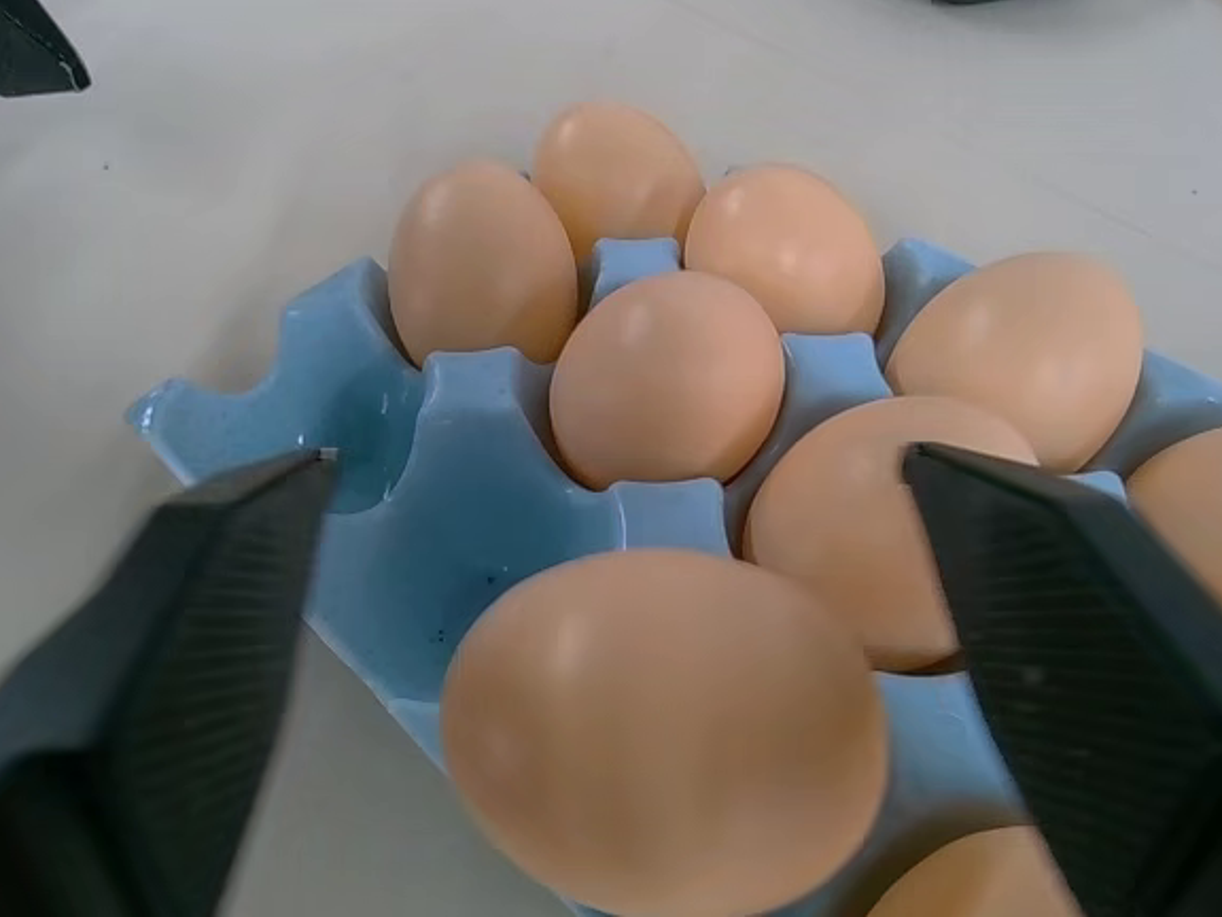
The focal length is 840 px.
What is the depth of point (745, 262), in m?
0.170
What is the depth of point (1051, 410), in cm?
15.0
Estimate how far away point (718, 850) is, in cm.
8.2
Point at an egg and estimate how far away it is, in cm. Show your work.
Pixel: (665, 737)
Edge pixels: (442, 733), (885, 733)
Size in pixels = 885 - 442 = 443 px
Real size: about 4.9 cm
Distance from the camera = focal length * real size / size in pixels = 840 * 4.9 / 443 = 9.3 cm
